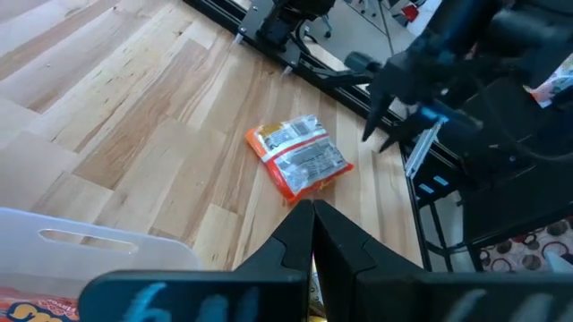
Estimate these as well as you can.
- the surface at (343, 265) distance from lens: 2.7 in
- d(the surface at (474, 202), the surface at (525, 58)): 108.1 in
- less depth (the surface at (474, 202) vs the surface at (549, 182)): The surface at (549, 182)
- camera range to the surface at (513, 56): 11.0 in
- measured depth of the surface at (126, 218): 10.4 in
